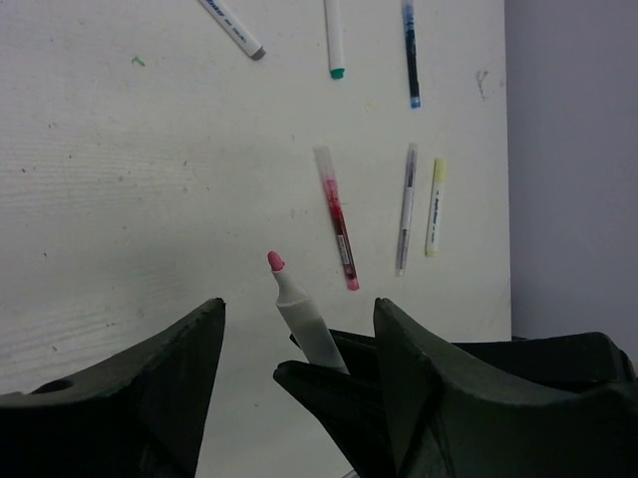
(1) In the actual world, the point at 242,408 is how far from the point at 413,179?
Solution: approx 11.9 inches
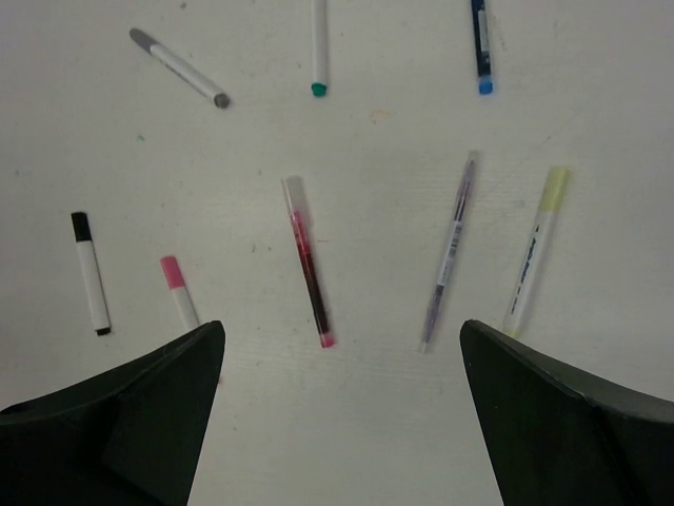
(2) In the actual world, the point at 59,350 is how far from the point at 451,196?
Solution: approx 16.2 inches
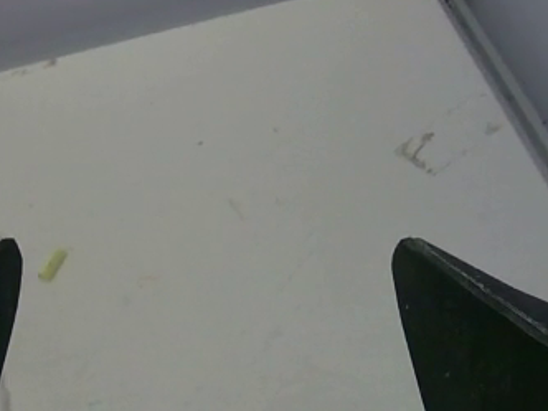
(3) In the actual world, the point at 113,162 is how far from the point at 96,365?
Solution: approx 8.3 inches
